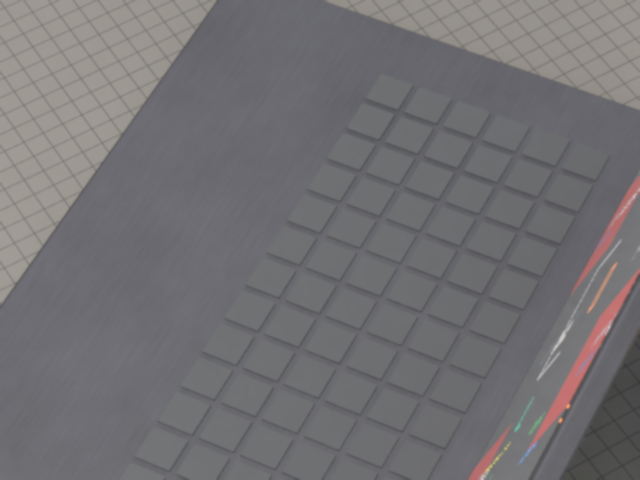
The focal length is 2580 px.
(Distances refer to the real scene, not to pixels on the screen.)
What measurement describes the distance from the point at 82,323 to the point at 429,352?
14.6 centimetres

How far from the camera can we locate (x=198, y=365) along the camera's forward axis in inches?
41.83

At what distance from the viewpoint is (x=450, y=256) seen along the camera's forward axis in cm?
109.1

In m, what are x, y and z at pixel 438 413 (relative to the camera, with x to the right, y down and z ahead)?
(0.048, 0.070, 1.043)

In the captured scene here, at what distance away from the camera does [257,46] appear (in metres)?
1.17

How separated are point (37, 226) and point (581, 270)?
0.781 feet

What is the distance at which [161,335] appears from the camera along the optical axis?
1.07 m

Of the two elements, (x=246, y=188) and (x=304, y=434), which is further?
(x=246, y=188)

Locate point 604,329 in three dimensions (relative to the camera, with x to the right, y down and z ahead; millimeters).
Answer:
(95, 30, 859)

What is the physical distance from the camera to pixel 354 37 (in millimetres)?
1171

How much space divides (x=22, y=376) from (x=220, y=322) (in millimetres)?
85

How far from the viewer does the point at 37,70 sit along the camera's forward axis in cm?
118.3

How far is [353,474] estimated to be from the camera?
102.7 cm

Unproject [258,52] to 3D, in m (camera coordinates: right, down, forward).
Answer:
(-0.028, -0.085, 1.168)

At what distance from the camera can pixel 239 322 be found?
3.527ft

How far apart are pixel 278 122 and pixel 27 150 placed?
114mm

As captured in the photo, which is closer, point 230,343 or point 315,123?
point 230,343

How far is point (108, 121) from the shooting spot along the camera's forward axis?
1162mm

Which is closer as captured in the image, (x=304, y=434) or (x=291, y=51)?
(x=304, y=434)

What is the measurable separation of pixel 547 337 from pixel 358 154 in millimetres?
133

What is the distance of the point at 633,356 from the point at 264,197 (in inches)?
6.85
